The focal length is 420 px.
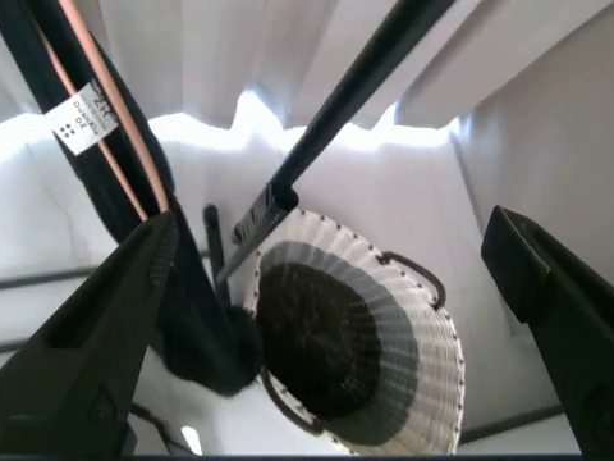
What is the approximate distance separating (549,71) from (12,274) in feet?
4.871

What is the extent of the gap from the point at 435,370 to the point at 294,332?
16.54 inches

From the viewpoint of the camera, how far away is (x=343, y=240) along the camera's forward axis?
0.809 metres

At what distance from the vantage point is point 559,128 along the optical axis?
3.728 feet

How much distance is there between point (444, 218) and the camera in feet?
4.643

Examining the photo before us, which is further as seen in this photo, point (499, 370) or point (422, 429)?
point (499, 370)

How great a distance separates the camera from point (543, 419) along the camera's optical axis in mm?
1268

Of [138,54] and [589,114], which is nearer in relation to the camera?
[138,54]

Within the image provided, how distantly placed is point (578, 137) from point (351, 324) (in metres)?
0.778

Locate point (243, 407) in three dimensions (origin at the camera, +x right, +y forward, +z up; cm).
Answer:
(-15.9, 102.5, -44.3)

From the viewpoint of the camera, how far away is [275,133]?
1.229 m

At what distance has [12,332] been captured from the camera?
0.941 m

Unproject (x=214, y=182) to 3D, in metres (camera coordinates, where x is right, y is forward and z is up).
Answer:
(-0.260, 1.155, 0.134)

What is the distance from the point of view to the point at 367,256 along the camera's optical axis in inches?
32.31

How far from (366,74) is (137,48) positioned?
0.677 meters

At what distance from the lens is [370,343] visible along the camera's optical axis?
1085mm

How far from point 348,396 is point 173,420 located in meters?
0.446

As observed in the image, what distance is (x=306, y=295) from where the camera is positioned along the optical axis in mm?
1123

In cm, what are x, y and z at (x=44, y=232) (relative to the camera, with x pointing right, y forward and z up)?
(-64.9, 100.0, -0.5)

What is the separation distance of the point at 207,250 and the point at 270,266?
0.660 feet

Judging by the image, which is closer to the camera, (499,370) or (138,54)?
(138,54)
